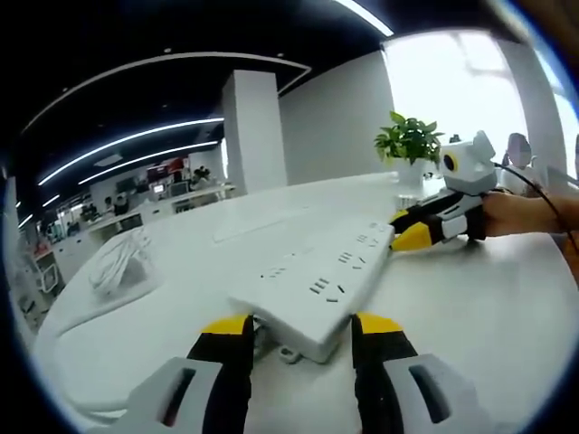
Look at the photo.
Prompt: Find the distance between the spot at (274, 116) and the camera. (Unit: centimeters)
Response: 280.8 centimetres.

Prompt: Say how far the spot at (393, 268) is from the spot at (306, 295). (Unit: centimeters)
Response: 11.8 centimetres.

Prompt: Does the spot at (181, 303) appear closer to the camera than the spot at (306, 295) in this picture?
Response: No.

Prompt: Estimate how far from the lens the spot at (453, 180) is. (Unit: centimeters)
Response: 19.8 centimetres.

Prompt: From the spot at (434, 174), how far is the spot at (298, 146) (centimeters)?
Response: 289.8 centimetres.

